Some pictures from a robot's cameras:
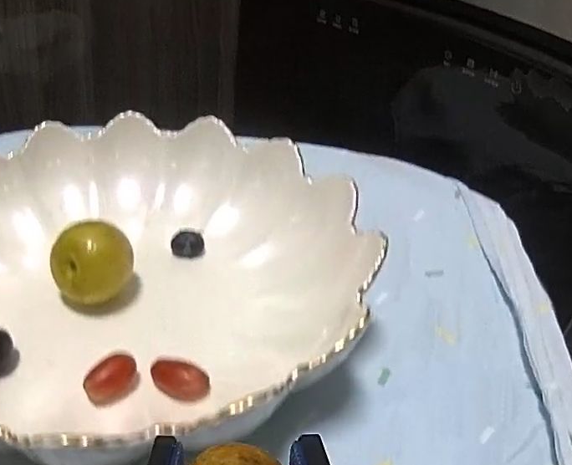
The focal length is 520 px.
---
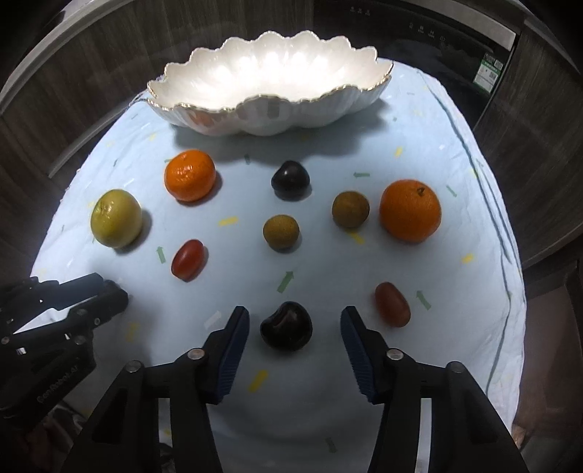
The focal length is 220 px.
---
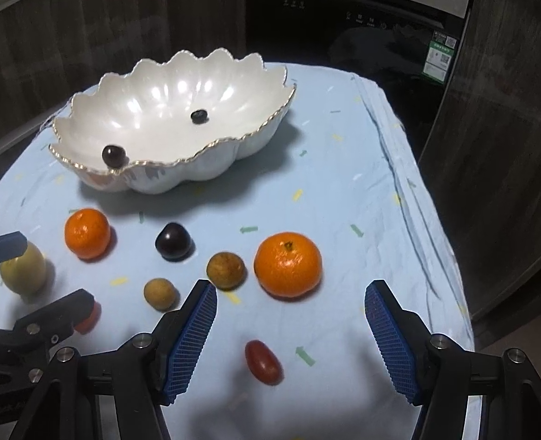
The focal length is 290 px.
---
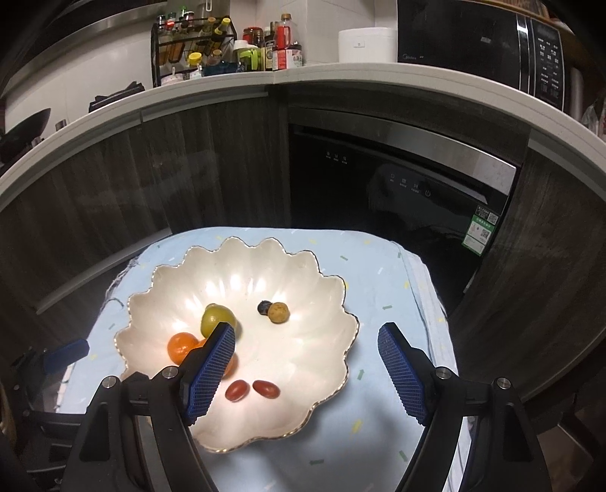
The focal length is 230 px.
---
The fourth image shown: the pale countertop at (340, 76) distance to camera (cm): 35
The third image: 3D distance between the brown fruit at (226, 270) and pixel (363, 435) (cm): 14
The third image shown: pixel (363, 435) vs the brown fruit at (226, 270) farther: brown fruit at (226, 270)
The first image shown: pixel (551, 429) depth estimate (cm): 24
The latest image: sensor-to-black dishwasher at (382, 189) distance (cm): 45
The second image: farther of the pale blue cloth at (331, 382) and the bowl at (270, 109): bowl
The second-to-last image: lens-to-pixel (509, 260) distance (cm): 40
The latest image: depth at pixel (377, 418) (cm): 20
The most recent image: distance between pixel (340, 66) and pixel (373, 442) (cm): 59
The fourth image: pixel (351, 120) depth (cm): 42
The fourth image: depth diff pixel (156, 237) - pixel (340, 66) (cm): 23
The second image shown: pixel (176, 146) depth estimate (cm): 20
